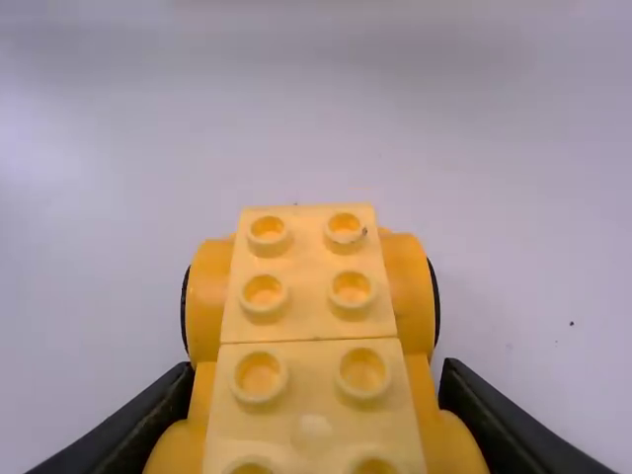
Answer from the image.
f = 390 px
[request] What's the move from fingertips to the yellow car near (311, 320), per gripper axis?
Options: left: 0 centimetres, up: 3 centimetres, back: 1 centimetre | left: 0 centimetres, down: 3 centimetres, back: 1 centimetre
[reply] left: 0 centimetres, up: 3 centimetres, back: 1 centimetre
